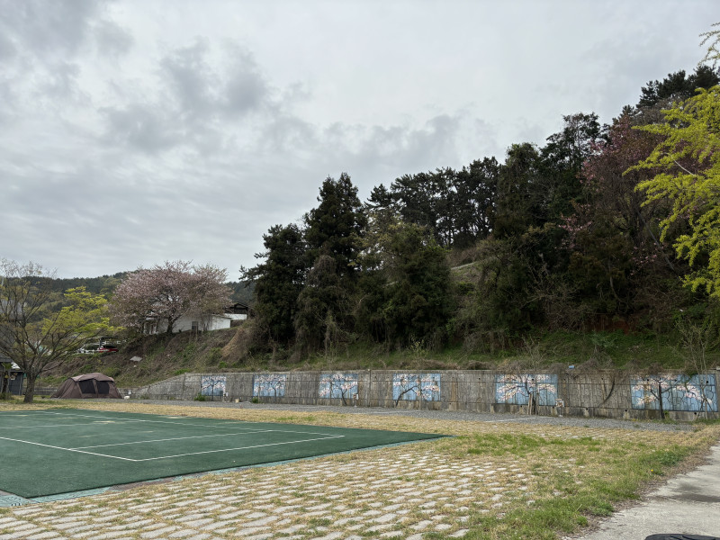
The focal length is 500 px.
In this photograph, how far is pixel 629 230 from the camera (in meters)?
22.1

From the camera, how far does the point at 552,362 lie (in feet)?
66.6

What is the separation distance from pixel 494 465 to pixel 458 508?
8.68ft

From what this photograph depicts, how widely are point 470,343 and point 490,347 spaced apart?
103cm

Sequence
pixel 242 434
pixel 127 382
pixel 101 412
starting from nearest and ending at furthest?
pixel 242 434 < pixel 101 412 < pixel 127 382

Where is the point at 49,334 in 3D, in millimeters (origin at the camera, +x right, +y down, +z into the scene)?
(-17888, 3713, 28750)

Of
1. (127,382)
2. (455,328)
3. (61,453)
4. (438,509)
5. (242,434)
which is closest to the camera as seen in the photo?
(438,509)

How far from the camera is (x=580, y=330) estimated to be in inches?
872

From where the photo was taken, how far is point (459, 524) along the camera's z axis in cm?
397

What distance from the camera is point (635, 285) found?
839 inches

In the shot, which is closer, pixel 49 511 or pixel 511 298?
pixel 49 511

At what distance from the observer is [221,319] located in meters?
49.7

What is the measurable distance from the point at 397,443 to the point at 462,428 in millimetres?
3434

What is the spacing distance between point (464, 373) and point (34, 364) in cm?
2743

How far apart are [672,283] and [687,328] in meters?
2.44

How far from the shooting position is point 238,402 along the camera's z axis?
93.8ft

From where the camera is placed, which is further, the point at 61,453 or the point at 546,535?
the point at 61,453

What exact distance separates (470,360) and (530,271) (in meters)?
5.09

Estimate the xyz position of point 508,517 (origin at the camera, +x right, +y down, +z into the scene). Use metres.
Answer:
(1.19, 1.99, 4.01)

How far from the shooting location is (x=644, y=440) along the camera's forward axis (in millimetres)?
9969

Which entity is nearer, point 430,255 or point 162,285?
point 430,255

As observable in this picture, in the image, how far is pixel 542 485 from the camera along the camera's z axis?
17.6 ft

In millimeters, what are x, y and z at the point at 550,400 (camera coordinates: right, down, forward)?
(7109, 4890, 18609)
